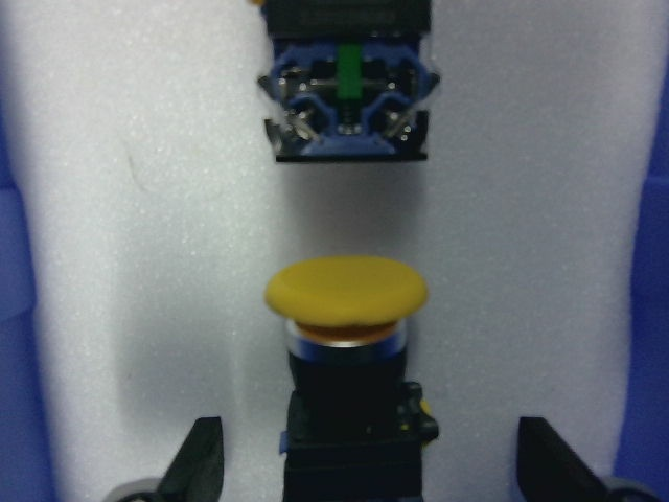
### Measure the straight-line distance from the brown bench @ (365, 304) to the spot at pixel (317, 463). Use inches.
No brown bench in this image

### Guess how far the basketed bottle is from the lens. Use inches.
No basketed bottle visible

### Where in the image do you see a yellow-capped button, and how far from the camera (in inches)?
(345, 293), 4.4 inches

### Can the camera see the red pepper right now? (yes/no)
No

